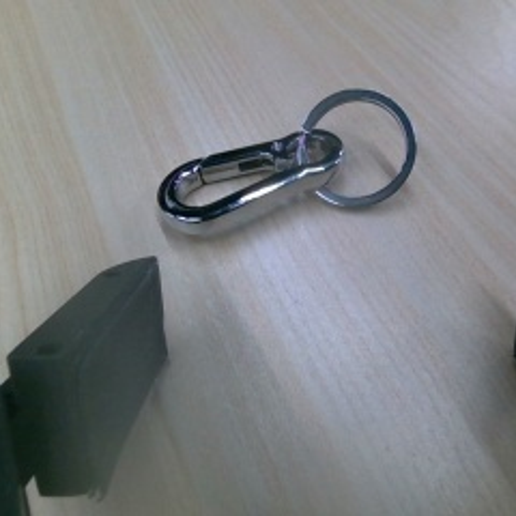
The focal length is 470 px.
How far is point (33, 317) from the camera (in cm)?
10.7
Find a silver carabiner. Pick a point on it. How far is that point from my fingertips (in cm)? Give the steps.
Where the fingertips would meet: pixel (337, 285), depth ≈ 11.2 cm
Silver carabiner: pixel (299, 158), depth ≈ 12.2 cm
Forward = object depth - fingertip depth = 12.2 - 11.2 = 1.0 cm
Right of the fingertips ≈ -0.9 cm
Down from the fingertips ≈ -3.3 cm
Total distance = √(forward² + right² + down²) = √(1.0² + (-0.9)² + (-3.3)²) = 3.6 cm
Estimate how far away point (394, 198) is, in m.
0.12
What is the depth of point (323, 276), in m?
0.11
